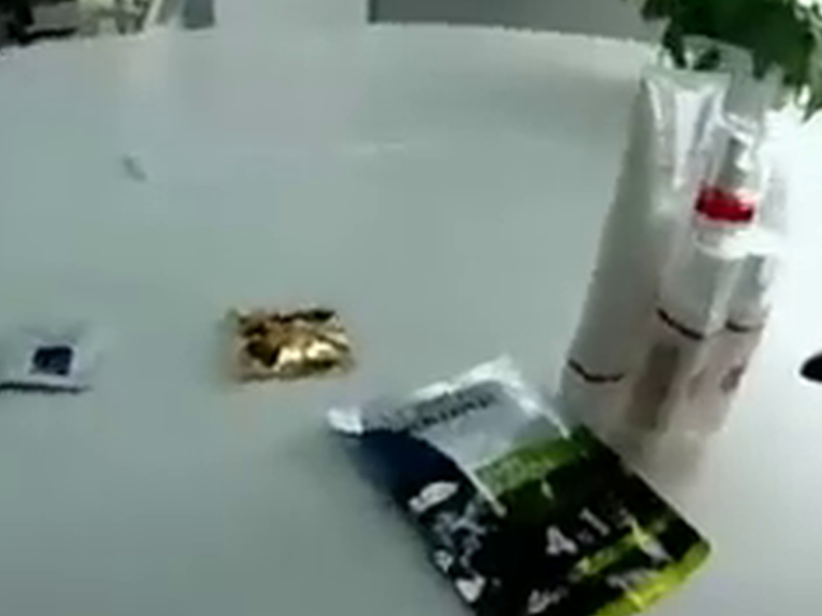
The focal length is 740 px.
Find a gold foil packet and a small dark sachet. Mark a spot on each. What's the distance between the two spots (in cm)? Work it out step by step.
Gold foil packet: at (292, 344), depth ≈ 40.9 cm
Small dark sachet: at (43, 365), depth ≈ 37.2 cm
Gap in the image plane ≈ 13.2 cm
Depth gap = 40.9 - 37.2 = 3.7 cm
Total distance = √(gap in the image plane² + depth gap²) = √(13.2² + 3.7²) = 13.7 cm
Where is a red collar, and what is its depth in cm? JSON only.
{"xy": [725, 204], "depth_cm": 32.2}
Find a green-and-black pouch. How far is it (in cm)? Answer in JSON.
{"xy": [522, 523], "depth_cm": 31.7}
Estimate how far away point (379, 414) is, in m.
0.367
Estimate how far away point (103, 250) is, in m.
0.481
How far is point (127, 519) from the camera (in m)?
0.300
